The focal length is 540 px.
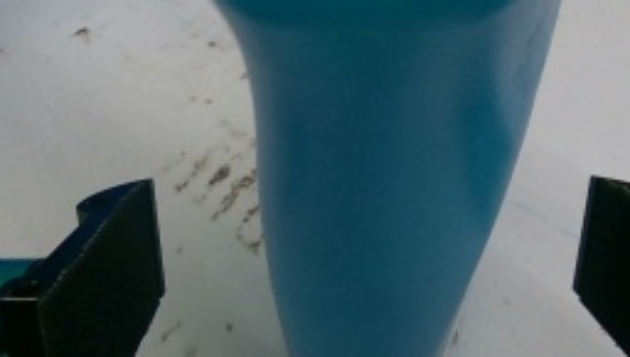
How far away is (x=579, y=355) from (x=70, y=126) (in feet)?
0.73

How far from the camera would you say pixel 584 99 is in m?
0.23

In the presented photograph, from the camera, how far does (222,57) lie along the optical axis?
0.27m

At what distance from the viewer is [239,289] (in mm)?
187

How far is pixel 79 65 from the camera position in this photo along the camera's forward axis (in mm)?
272

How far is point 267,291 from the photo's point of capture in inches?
7.32

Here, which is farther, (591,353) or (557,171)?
(557,171)

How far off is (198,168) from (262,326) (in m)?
0.08

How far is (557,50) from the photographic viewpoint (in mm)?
252

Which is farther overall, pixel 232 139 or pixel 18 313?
pixel 232 139

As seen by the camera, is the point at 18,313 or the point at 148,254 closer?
the point at 18,313

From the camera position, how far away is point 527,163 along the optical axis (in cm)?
21.1

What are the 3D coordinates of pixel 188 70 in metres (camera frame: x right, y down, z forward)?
(-0.062, -0.053, 0.262)

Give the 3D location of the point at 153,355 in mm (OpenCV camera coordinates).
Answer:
(-53, 58, 174)

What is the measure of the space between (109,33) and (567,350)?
260 mm

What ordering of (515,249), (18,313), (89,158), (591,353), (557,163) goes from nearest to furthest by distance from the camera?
(18,313)
(591,353)
(515,249)
(557,163)
(89,158)

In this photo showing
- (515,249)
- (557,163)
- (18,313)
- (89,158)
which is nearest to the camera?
(18,313)

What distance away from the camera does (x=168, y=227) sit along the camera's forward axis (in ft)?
0.67

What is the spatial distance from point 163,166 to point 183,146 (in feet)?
0.04

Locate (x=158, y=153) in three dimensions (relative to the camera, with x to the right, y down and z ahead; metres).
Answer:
(-0.067, -0.011, 0.229)

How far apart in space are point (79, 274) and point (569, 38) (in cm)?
25.2

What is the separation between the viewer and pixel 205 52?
26.9cm
